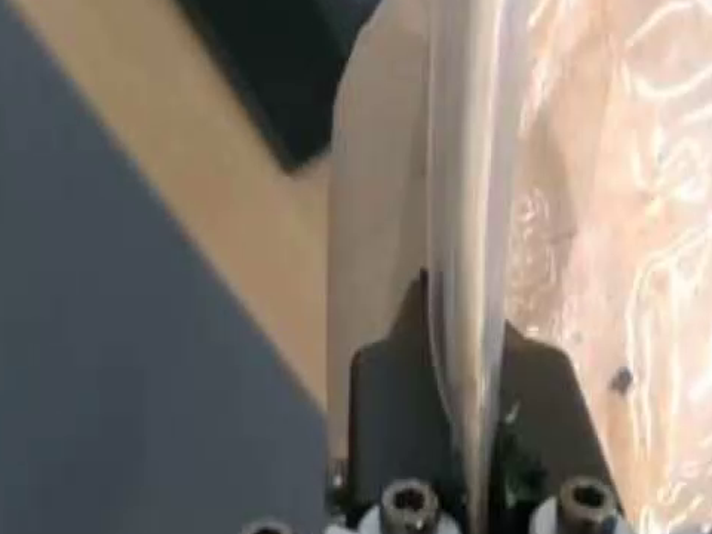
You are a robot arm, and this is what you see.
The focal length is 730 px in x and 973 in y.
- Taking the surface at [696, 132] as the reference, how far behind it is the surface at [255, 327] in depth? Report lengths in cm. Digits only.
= 28.4
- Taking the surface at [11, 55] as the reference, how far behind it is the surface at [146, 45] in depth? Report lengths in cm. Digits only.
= 8.8
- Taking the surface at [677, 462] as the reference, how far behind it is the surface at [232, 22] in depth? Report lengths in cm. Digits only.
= 30.4
